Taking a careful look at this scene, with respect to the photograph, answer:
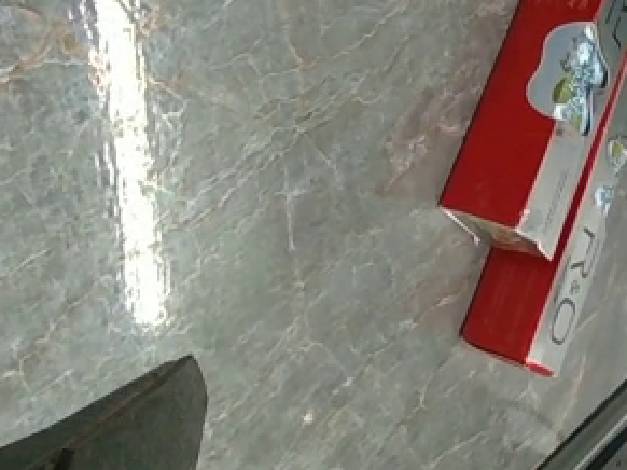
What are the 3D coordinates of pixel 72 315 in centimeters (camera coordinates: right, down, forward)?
(-6.9, 2.4, 25.7)

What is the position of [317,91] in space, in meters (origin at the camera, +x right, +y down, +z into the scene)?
(0.002, -0.052, 0.312)

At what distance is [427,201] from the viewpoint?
38.1 cm

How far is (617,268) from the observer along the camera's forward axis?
578 millimetres

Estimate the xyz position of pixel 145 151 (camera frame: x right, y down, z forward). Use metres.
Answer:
(-0.049, -0.024, 0.263)

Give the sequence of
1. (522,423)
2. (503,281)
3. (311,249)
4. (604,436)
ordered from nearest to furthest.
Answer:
1. (311,249)
2. (503,281)
3. (522,423)
4. (604,436)

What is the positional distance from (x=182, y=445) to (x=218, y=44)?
0.539ft

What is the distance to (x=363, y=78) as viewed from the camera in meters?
0.329

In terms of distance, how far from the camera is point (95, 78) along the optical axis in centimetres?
24.6

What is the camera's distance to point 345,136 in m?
0.329

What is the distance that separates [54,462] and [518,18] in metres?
0.348

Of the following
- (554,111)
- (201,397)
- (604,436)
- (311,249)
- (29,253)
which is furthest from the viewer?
(604,436)

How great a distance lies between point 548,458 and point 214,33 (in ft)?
1.345

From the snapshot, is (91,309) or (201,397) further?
(91,309)

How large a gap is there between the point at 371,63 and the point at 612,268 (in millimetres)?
321

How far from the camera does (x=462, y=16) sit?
0.369 meters

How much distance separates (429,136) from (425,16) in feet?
0.170

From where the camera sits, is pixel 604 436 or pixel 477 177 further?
pixel 604 436

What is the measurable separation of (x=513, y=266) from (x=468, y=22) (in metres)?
0.124

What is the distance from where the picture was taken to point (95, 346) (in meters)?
0.265

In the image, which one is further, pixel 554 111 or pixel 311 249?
pixel 554 111

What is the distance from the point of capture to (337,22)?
12.27 inches

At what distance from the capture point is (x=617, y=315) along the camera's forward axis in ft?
1.968
